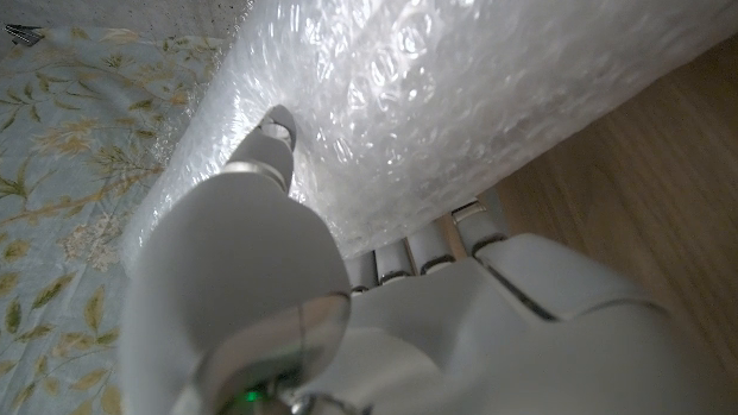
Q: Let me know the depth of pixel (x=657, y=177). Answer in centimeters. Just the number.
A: 16.6
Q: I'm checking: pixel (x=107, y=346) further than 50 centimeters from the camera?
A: No.
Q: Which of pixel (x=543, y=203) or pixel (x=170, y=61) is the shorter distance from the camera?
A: pixel (x=543, y=203)
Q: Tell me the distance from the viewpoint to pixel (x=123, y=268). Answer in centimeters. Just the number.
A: 35.9
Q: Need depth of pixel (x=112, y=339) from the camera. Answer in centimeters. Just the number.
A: 31.2
